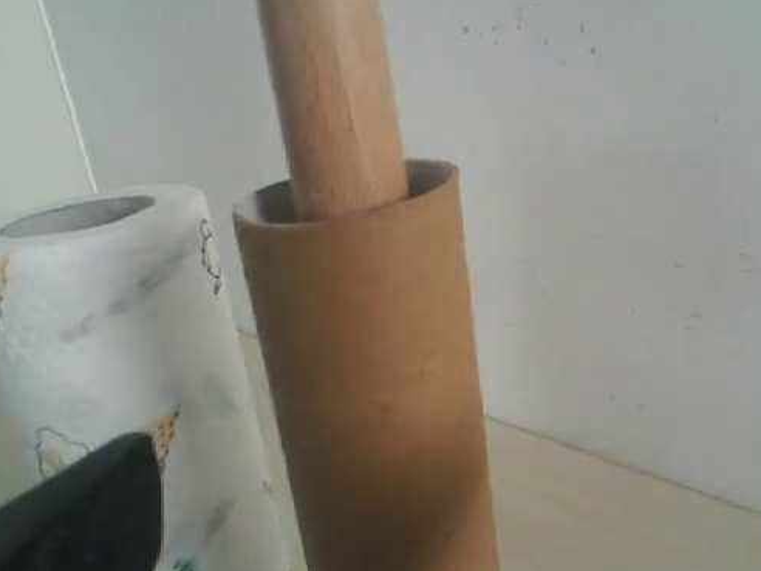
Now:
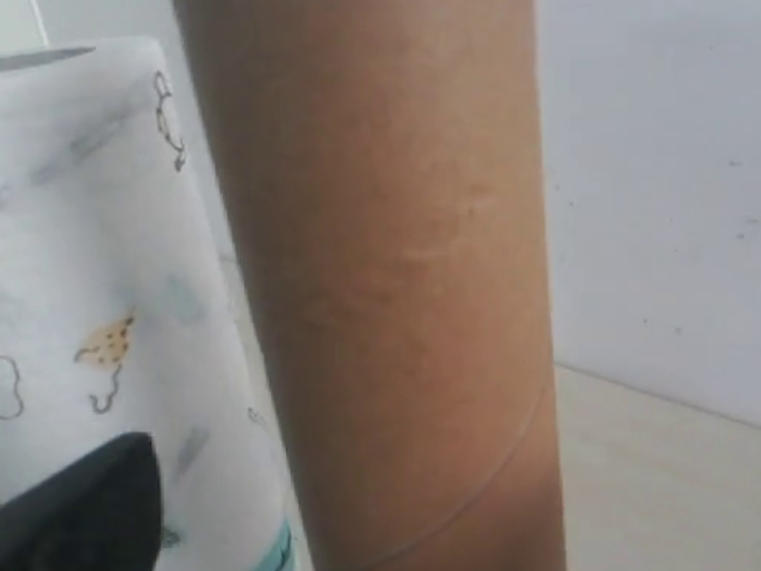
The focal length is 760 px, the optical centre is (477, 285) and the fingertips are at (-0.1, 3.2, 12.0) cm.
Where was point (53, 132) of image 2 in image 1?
[127, 275]
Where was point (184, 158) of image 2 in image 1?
[220, 283]
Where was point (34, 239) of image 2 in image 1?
[110, 354]
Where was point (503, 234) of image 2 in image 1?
[445, 382]
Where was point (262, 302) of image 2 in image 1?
[286, 426]
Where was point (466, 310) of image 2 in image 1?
[421, 431]
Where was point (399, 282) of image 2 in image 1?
[375, 415]
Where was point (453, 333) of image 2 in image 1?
[413, 447]
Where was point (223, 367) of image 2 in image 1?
[245, 448]
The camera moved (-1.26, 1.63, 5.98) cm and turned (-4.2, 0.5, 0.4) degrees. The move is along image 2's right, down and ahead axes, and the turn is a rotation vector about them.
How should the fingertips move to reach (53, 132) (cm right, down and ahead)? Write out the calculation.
In image 1: (127, 275)
Lens distortion: small
Corrected for the turn = (127, 275) rotated by (4.2, -0.5, -0.4) degrees = (117, 221)
Parallax in y = 221 − 132 = 89 px
Pixels from centre = 221 − 285 = -64 px
Depth = (focal length × move down − pixels from centre × move ahead) ÷ parallax = (760 × 1.63 − (-64) × 5.98) ÷ 89 = (1238.8 − (-382.72)) ÷ 89 = 1621.52 ÷ 89 = 18.2 cm
Right of the camera ≈ -10.0 cm
Down from the camera ≈ -3.6 cm
From the fingertips = (right, down, depth) − fingertips = (-10.0, -3.6, 18.2) − (-0.1, 3.2, 12.0) = (-9.9, -6.8, 6.2) cm
Between the fingers? no
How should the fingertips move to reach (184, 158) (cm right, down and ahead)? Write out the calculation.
In image 1: (220, 283)
Lens distortion: small
Corrected for the turn = (220, 283) rotated by (4.2, -0.5, -0.4) degrees = (212, 229)
Parallax in y = 229 − 158 = 71 px
Pixels from centre = 229 − 285 = -56 px
Depth = (focal length × move down − pixels from centre × move ahead) ÷ parallax = (760 × 1.63 − (-56) × 5.98) ÷ 71 = (1238.8 − (-334.88)) ÷ 71 = 1573.68 ÷ 71 = 22.2 cm
Right of the camera = (x − centre x) × depth ÷ focal length = (184 − 477) × 22.2 ÷ 760 = -8.6 cm
Down from the camera = (y − centre y) × depth ÷ focal length = (158 − 285) × 22.2 ÷ 760 = -3.7 cm
From the fingertips = (right, down, depth) − fingertips = (-8.6, -3.7, 22.2) − (-0.1, 3.2, 12.0) = (-8.5, -6.9, 10.2) cm
Between the fingers? no
